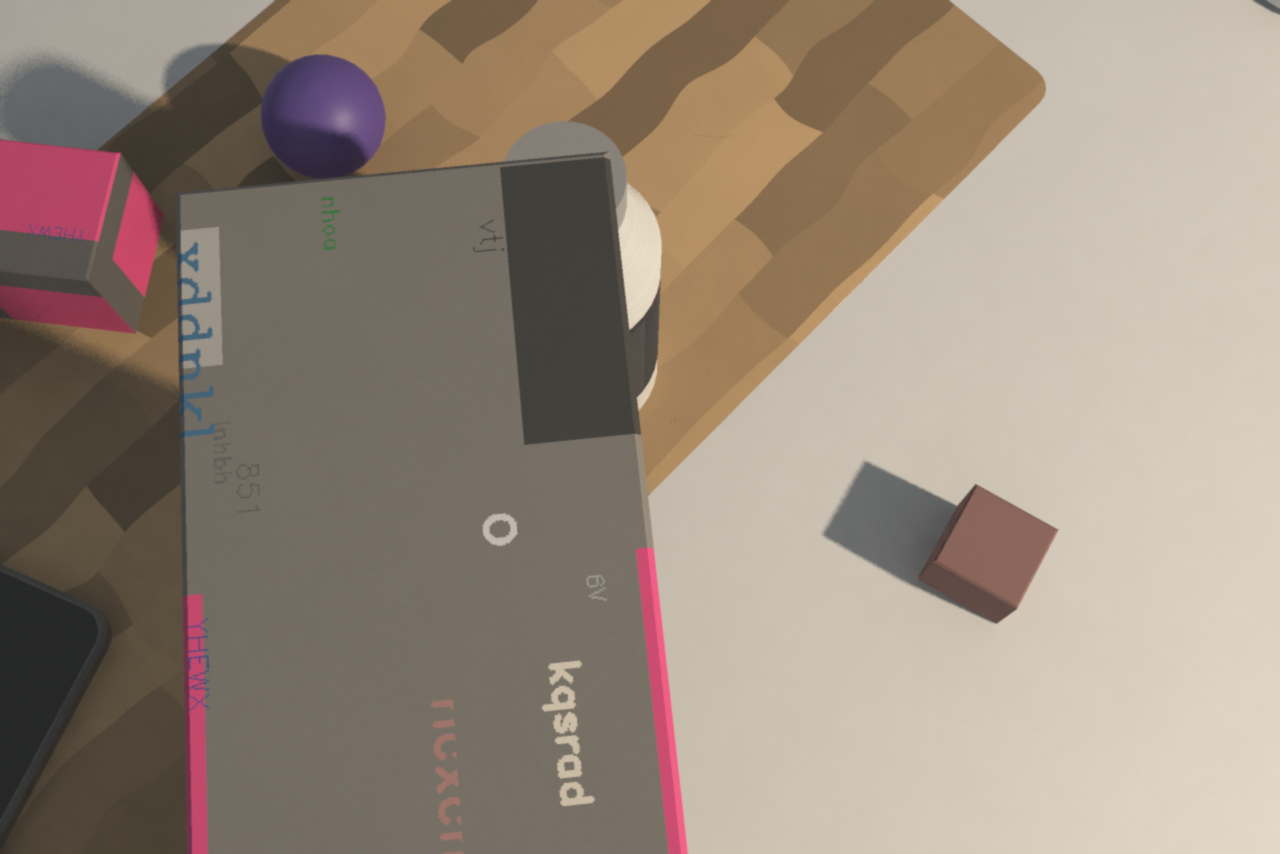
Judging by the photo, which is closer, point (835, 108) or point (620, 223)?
point (620, 223)

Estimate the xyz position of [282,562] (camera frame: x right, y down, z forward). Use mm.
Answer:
(-42, 16, 177)

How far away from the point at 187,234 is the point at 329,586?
4.9cm

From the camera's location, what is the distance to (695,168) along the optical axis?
0.504 meters

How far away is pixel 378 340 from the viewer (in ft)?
0.606

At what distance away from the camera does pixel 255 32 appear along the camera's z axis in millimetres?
519

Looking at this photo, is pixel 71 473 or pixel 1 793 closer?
pixel 1 793

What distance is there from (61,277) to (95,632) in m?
0.106

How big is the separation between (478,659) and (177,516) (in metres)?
0.321

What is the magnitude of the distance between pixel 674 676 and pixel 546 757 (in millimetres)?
288

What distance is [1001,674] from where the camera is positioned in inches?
17.91

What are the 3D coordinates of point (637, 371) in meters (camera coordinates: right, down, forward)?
(-0.001, -0.016, 0.441)

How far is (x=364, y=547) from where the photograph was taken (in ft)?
0.581

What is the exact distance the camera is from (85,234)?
44.7 centimetres

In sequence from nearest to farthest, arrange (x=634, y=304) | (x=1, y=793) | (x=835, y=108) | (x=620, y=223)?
(x=620, y=223)
(x=634, y=304)
(x=1, y=793)
(x=835, y=108)

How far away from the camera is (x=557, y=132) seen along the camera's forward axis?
0.360m

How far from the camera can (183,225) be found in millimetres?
189
